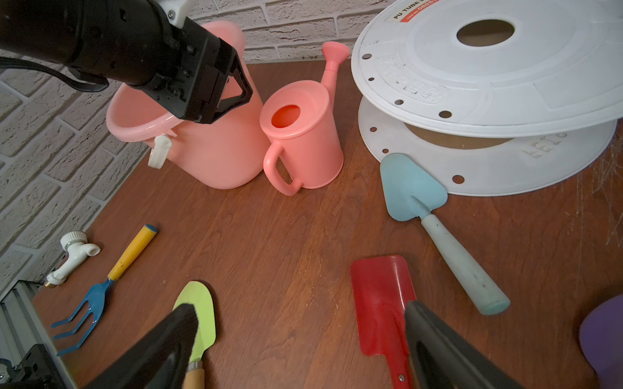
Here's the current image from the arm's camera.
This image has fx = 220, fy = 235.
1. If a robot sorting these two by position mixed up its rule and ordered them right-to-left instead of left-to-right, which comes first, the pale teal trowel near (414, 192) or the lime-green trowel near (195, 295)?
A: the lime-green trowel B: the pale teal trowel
B
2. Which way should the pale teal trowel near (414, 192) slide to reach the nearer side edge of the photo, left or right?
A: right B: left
A
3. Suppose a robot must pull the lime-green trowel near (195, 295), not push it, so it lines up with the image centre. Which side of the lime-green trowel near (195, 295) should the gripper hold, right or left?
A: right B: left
A
